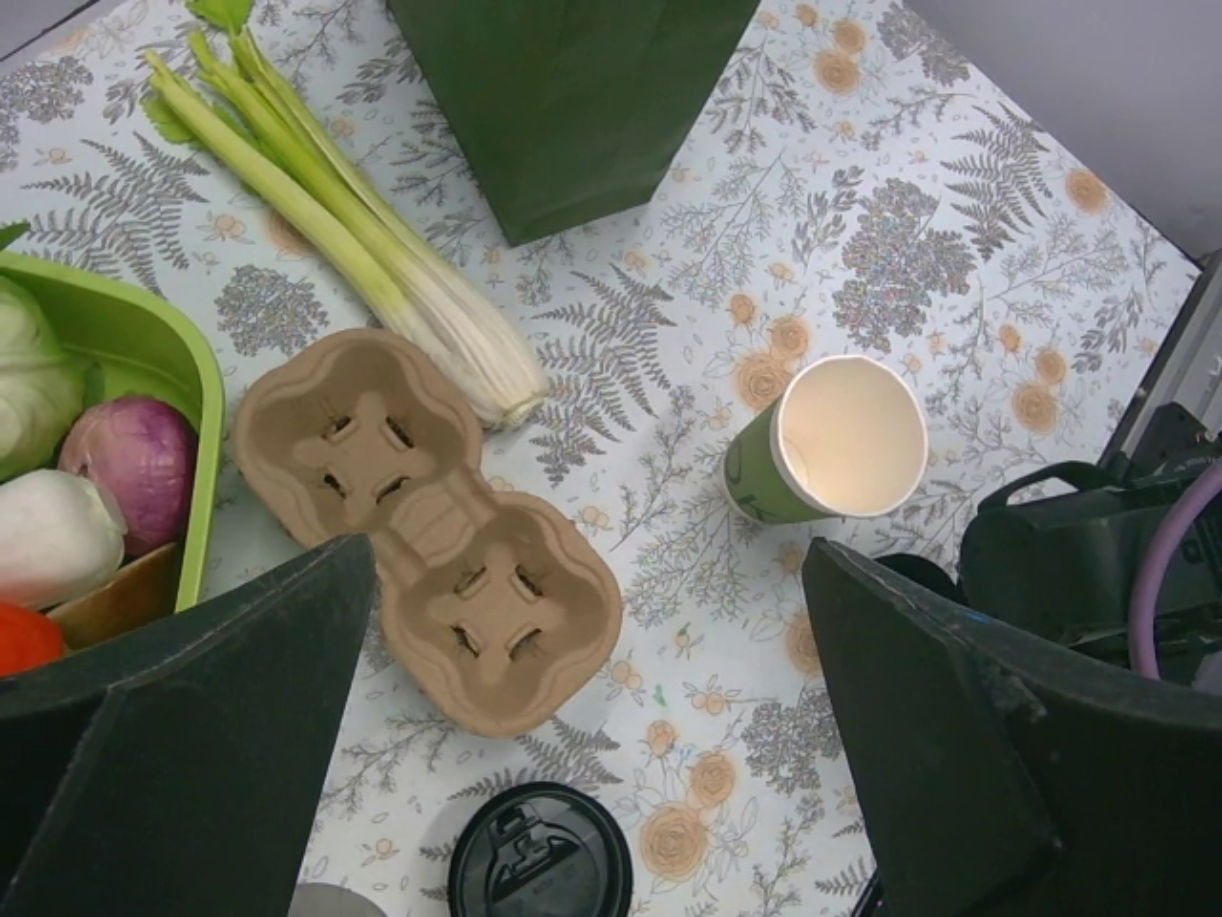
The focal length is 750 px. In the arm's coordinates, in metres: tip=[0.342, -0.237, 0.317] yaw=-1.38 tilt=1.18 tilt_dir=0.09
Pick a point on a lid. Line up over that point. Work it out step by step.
Lid: pixel (541, 851)
Going straight down, the gripper lands at: (472, 639)
Gap right in the image ≈ 0.042 m
Gap up in the image ≈ -0.106 m
Image right, in the arm's axes = (cos(yaw), sin(yaw)) = (cos(-1.38), sin(-1.38)) = (0.190, -0.982)
Image up, in the arm's axes = (-sin(yaw), cos(yaw)) = (0.982, 0.190)
Move = gap right * image right + gap up * image up = 0.042 * (0.190, -0.982) + (-0.106) * (0.982, 0.190) = (-0.096, -0.061) m
Goal = tip + move = (0.342, -0.237) + (-0.096, -0.061) = (0.246, -0.298) m
Distance to move = sqrt((-0.096)^2 + (-0.061)^2) = 0.114 m
Lined up before moving (within 0.02 m)? 0.114 >= 0.02, so no
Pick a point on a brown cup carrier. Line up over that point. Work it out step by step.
Brown cup carrier: pixel (354, 438)
Going straight down, the gripper lands at: (472, 639)
Gap right in the image ≈ -0.069 m
Gap up in the image ≈ 0.104 m
Image right, in the arm's axes = (cos(yaw), sin(yaw)) = (cos(-1.38), sin(-1.38)) = (0.190, -0.982)
Image up, in the arm's axes = (-sin(yaw), cos(yaw)) = (0.982, 0.190)
Move = gap right * image right + gap up * image up = -0.069 * (0.190, -0.982) + 0.104 * (0.982, 0.190) = (0.089, 0.088) m
Goal = tip + move = (0.342, -0.237) + (0.089, 0.088) = (0.431, -0.149) m
Distance to move = sqrt(0.089^2 + 0.088^2) = 0.125 m
Lined up before moving (within 0.02 m)? 0.125 >= 0.02, so no
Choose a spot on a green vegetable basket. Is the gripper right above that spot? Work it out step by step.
Green vegetable basket: pixel (142, 348)
Going straight down, the gripper lands at: (472, 639)
Gap right in the image ≈ -0.177 m
Gap up in the image ≈ 0.141 m
Image right, in the arm's axes = (cos(yaw), sin(yaw)) = (cos(-1.38), sin(-1.38)) = (0.190, -0.982)
Image up, in the arm's axes = (-sin(yaw), cos(yaw)) = (0.982, 0.190)
Move = gap right * image right + gap up * image up = -0.177 * (0.190, -0.982) + 0.141 * (0.982, 0.190) = (0.105, 0.201) m
Goal = tip + move = (0.342, -0.237) + (0.105, 0.201) = (0.447, -0.036) m
Distance to move = sqrt(0.105^2 + 0.201^2) = 0.227 m
Lined up (within 0.02 m)? 0.227 >= 0.02, so no
